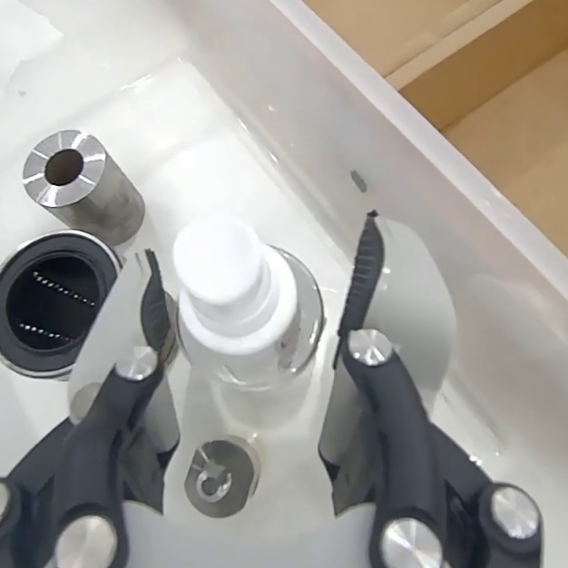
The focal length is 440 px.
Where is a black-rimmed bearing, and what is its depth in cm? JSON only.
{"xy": [53, 311], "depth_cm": 16.6}
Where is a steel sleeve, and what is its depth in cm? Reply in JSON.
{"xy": [78, 182], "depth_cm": 18.1}
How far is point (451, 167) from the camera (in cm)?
11.5
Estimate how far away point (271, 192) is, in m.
0.228
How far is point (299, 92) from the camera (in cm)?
16.4
